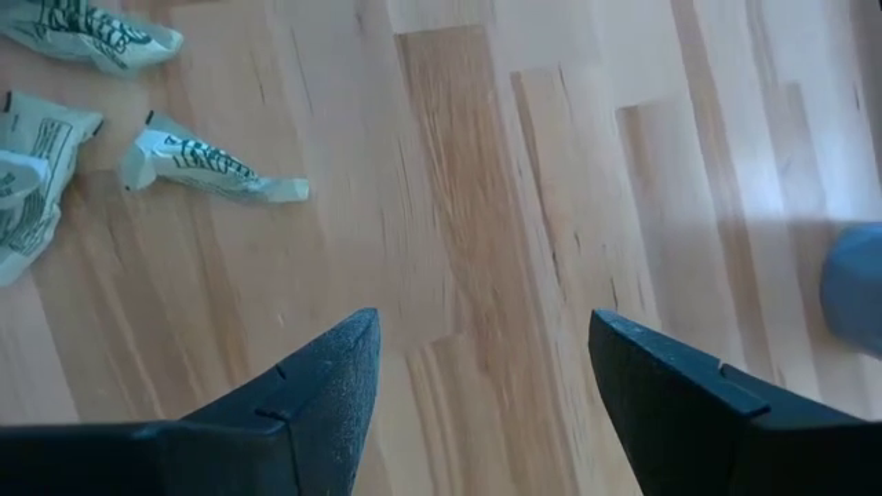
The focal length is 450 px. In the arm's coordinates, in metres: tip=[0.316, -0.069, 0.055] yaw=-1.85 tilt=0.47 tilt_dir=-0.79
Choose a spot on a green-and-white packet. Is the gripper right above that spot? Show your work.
Green-and-white packet: at (65, 28)
Spot straight below the gripper: (429, 305)
Gap right in the picture ≈ -0.113 m
Gap up in the picture ≈ 0.083 m
Picture right, in the arm's axes = (cos(yaw), sin(yaw)) = (cos(-1.85), sin(-1.85)) = (-0.276, -0.961)
Picture up, in the arm's axes = (-sin(yaw), cos(yaw)) = (0.961, -0.276)
Move = gap right × picture right + gap up × picture up = -0.113 × (-0.276, -0.961) + 0.083 × (0.961, -0.276) = (0.111, 0.086) m
Target = tip + move = (0.316, -0.069) + (0.111, 0.086) = (0.427, 0.017) m
Length of the move = √(0.111² + 0.086²) = 0.140 m
Lined up (within 0.02 m)? 0.140 ≥ 0.02, so no
